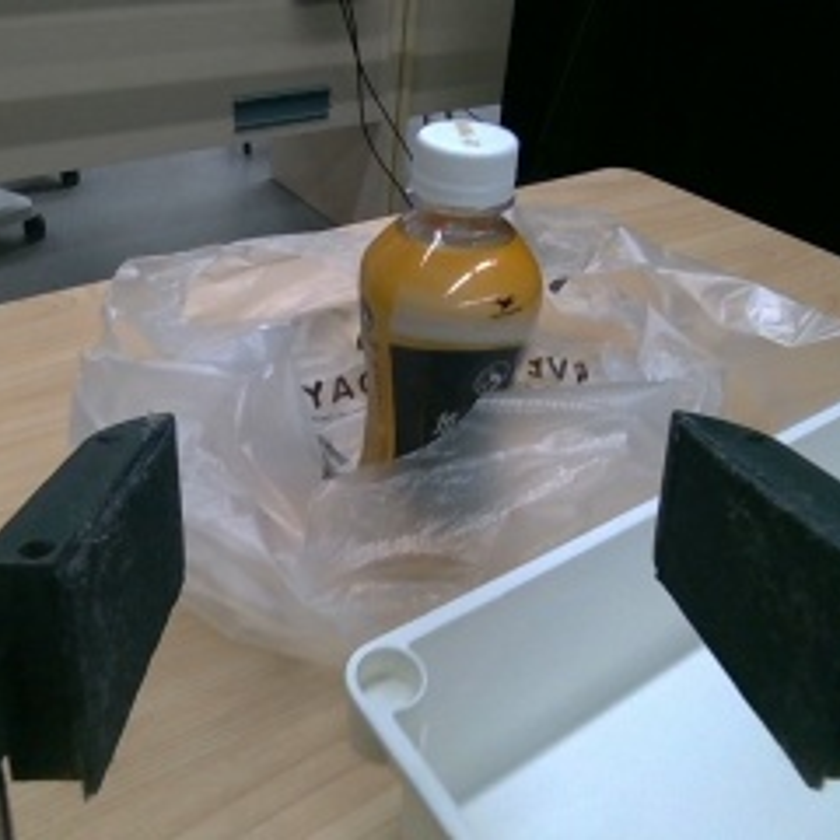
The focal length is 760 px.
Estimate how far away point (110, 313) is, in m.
0.27
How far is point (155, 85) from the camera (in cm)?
135.9
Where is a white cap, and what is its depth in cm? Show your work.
Position in the image: (463, 159)
Endpoints: (413, 159), (514, 169)
Size in pixels = √((514 − 413)² + (169 − 159)²) = 101 px
Real size ≈ 2.8 cm
Depth = focal length × real size ÷ size in pixels = 760 × 2.8 ÷ 101 = 21.1 cm
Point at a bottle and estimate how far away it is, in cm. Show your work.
Position in the image: (449, 271)
Endpoints: (362, 292), (540, 292)
Size in pixels = 540 − 362 = 178 px
Real size ≈ 5.4 cm
Depth = focal length × real size ÷ size in pixels = 760 × 5.4 ÷ 178 = 23.1 cm
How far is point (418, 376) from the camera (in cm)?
23.8
